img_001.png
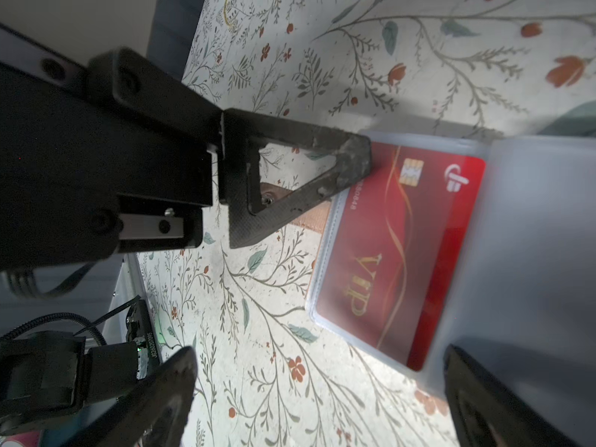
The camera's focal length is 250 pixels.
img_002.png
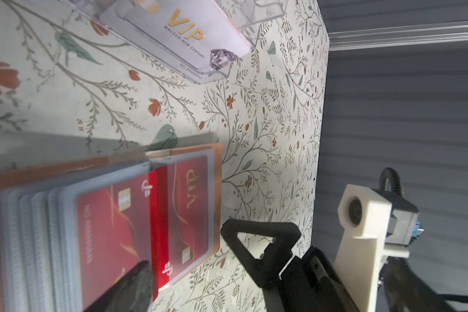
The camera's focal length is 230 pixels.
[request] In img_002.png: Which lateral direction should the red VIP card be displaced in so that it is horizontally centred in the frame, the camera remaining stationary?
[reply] right
